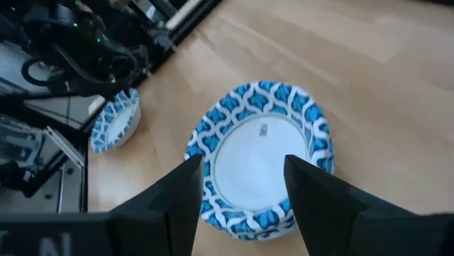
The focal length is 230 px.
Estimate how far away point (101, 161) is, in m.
0.63
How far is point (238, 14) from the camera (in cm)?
58.3
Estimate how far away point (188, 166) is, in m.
0.09
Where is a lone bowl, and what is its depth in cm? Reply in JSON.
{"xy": [116, 121], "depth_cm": 66.3}
